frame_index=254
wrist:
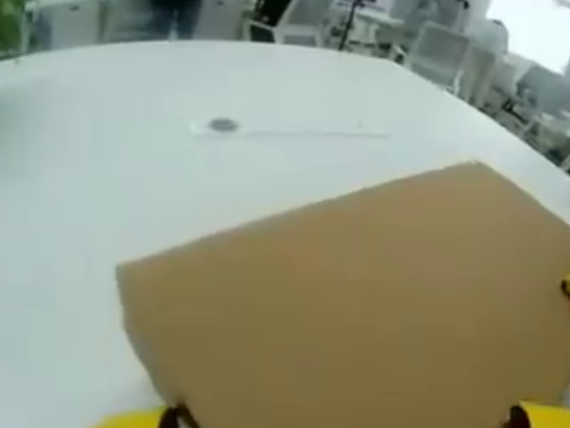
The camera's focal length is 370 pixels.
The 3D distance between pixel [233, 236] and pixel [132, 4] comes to 313 cm.
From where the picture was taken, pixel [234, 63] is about 74 cm away.
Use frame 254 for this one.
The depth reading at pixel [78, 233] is 28 cm.
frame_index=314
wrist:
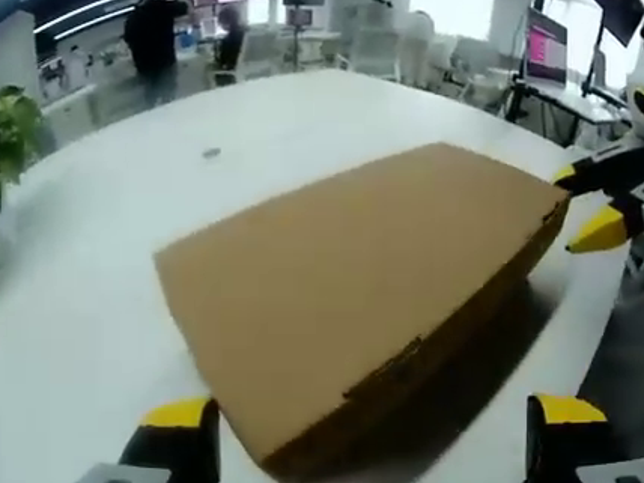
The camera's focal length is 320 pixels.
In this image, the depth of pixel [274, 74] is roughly 262 cm.
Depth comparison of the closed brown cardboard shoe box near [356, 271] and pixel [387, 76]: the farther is pixel [387, 76].
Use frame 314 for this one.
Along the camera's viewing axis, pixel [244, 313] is 15 cm out.
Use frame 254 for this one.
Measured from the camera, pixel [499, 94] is 391 cm away.
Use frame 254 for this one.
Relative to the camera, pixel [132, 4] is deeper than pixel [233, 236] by 229 cm.
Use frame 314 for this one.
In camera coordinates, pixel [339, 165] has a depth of 47 cm.
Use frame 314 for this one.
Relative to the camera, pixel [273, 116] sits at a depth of 67 cm.
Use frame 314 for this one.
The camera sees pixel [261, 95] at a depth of 84 cm.
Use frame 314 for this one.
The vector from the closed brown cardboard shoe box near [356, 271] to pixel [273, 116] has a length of 60 cm.
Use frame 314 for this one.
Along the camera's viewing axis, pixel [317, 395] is 11 cm out.
